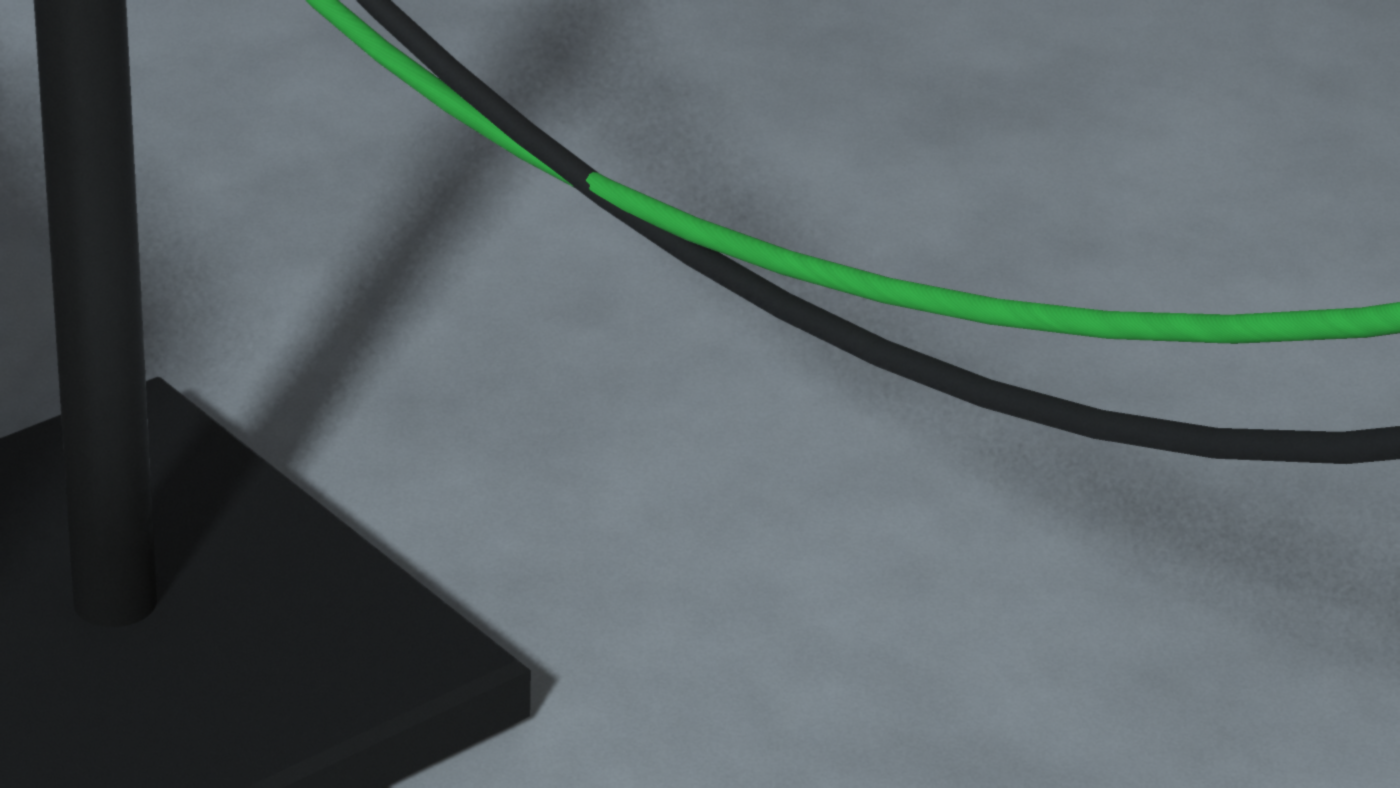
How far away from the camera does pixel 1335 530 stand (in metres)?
0.781

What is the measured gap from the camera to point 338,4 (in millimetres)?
584

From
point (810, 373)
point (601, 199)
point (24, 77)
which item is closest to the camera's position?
point (601, 199)

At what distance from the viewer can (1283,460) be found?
450 mm

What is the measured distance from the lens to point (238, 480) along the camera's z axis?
75.5 centimetres

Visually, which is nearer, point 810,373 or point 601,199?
point 601,199

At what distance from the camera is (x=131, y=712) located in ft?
2.272

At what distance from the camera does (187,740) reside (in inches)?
27.02

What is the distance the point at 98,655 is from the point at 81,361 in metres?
0.060

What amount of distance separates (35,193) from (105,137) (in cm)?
22.3

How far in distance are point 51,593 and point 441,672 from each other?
78 millimetres

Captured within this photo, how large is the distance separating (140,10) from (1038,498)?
291 millimetres

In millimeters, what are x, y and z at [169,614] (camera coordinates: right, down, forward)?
(-100, 42, 717)

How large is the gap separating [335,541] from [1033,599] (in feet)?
0.457

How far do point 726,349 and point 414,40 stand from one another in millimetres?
270

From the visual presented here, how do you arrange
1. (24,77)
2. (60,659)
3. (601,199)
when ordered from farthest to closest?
(24,77), (60,659), (601,199)

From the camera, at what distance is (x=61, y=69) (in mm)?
648

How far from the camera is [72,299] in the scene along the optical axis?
26.53 inches

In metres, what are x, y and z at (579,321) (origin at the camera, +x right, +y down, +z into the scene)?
(-0.027, -0.016, 0.837)

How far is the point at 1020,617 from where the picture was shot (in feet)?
2.467

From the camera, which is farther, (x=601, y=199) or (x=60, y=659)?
(x=60, y=659)

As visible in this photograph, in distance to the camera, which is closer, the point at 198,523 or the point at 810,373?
the point at 198,523

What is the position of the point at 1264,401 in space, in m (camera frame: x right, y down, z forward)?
(0.122, 0.002, 0.820)
